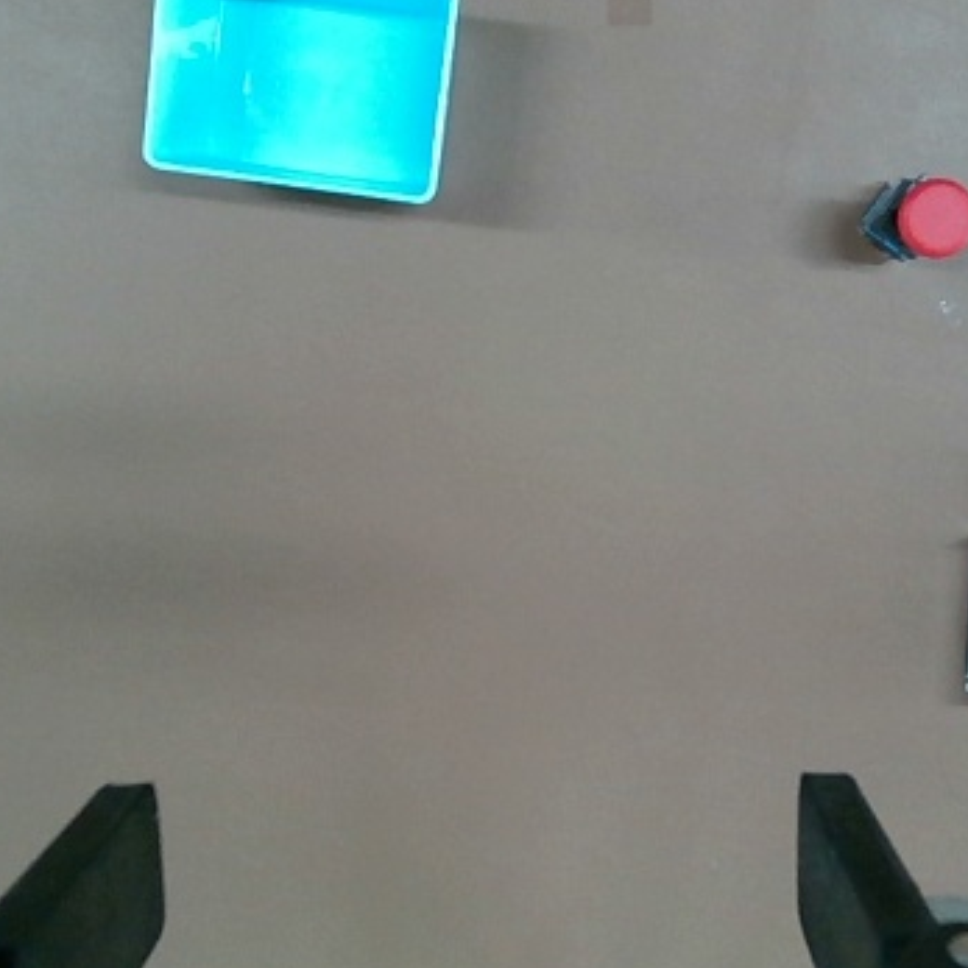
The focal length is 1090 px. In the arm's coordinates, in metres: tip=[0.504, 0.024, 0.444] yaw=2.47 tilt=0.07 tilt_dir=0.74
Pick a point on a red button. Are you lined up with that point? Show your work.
Red button: pixel (938, 216)
Going straight down, the gripper lands at: (544, 376)
Offset right in the picture: about 0.196 m
Offset up in the picture: about 0.086 m
Picture right, in the arm's axes = (cos(yaw), sin(yaw)) = (cos(2.47), sin(2.47)) = (-0.783, 0.622)
Picture up, in the arm's axes = (-sin(yaw), cos(yaw)) = (-0.622, -0.783)
Move = offset right * picture right + offset up * picture up = 0.196 * (-0.783, 0.622) + 0.086 * (-0.622, -0.783) = (-0.207, 0.055) m
Target = tip + move = (0.504, 0.024) + (-0.207, 0.055) = (0.297, 0.079) m
Distance to move = sqrt((-0.207)^2 + 0.055^2) = 0.214 m
Lined up (within 0.02 m)? 0.214 >= 0.02, so no
